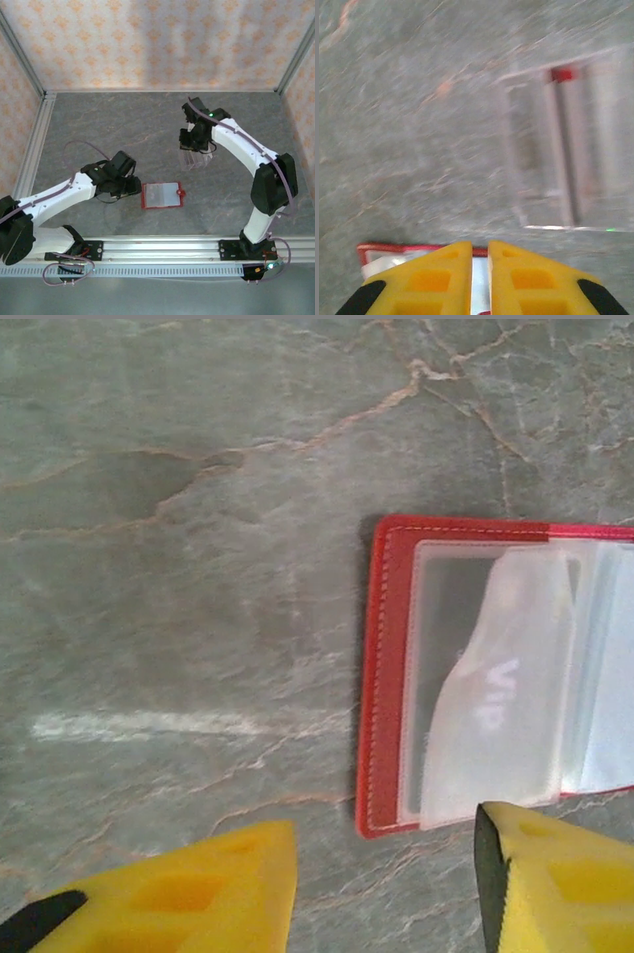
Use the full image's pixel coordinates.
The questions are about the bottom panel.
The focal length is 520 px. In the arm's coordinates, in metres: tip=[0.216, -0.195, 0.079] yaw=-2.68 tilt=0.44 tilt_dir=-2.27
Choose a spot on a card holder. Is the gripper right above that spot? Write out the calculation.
Card holder: pixel (391, 689)
Going straight down, the gripper lands at: (293, 696)
Offset right in the image ~ 0.029 m
Offset up in the image ~ 0.000 m
Image right, in the arm's axes = (cos(yaw), sin(yaw)) = (cos(-2.68), sin(-2.68)) = (-0.895, -0.445)
Image up, in the arm's axes = (-sin(yaw), cos(yaw)) = (0.445, -0.895)
Move = offset right * image right + offset up * image up = 0.029 * (-0.895, -0.445) + 0.000 * (0.445, -0.895) = (-0.026, -0.013) m
Goal = tip + move = (0.216, -0.195) + (-0.026, -0.013) = (0.190, -0.208) m
Length of the move = sqrt((-0.026)**2 + (-0.013)**2) = 0.029 m
Lined up (within 0.02 m)? 0.029 >= 0.02, so no
